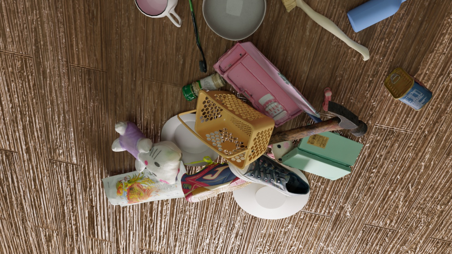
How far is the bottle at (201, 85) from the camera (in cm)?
80.5
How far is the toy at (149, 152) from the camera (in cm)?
88.5
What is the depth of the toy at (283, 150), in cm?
86.8
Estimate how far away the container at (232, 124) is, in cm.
75.5
